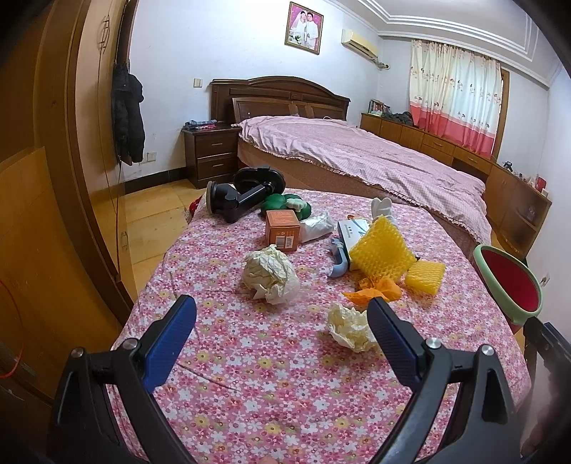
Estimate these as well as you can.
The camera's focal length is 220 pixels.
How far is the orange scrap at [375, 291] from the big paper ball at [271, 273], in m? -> 0.119 metres
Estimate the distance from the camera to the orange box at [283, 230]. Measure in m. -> 0.304 metres
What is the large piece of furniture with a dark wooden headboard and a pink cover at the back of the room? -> It is a bed.
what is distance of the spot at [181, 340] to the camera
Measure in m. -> 0.086 metres
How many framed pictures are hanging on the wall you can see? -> There is one framed picture hanging on the wall.
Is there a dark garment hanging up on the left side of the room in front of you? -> Yes, a dark garment is hanging on the left side of the room.
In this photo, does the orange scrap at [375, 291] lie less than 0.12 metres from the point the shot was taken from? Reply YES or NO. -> NO
